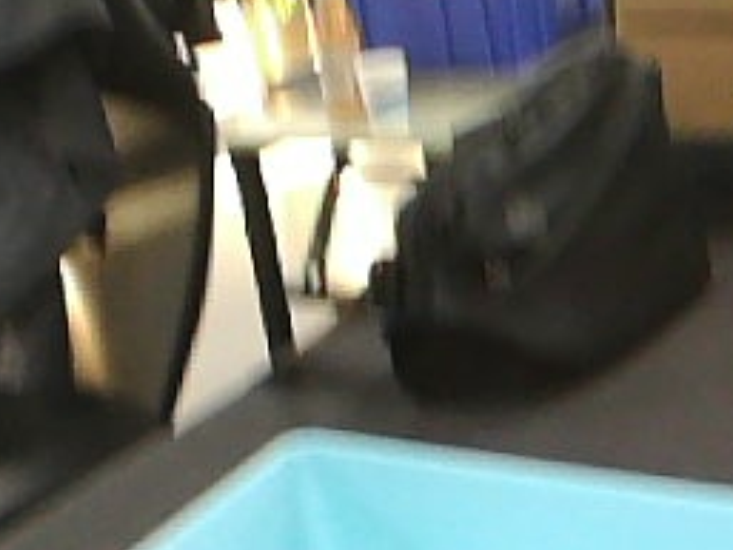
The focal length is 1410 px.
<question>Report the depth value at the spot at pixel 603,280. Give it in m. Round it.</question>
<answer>0.95 m</answer>
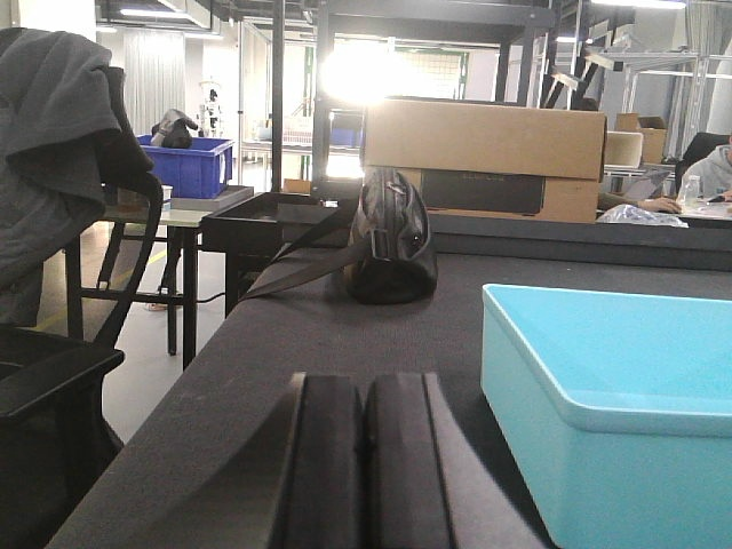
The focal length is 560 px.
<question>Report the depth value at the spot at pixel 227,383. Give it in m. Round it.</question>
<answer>0.51 m</answer>
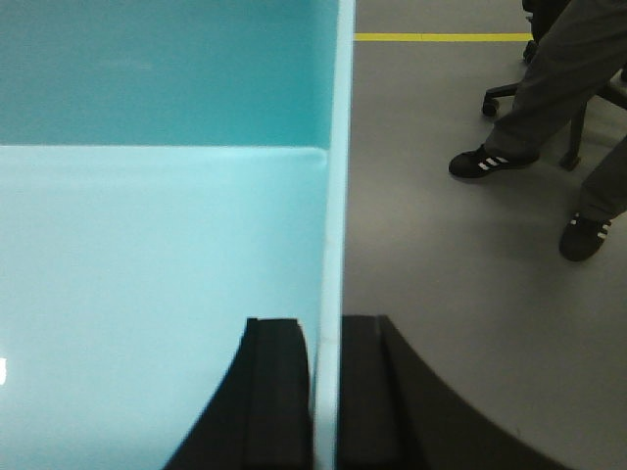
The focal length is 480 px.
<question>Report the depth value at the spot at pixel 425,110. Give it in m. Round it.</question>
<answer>1.79 m</answer>
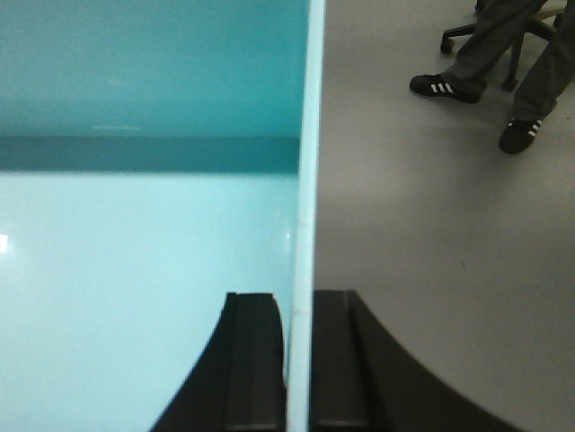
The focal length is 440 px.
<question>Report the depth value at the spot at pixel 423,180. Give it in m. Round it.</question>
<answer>1.52 m</answer>
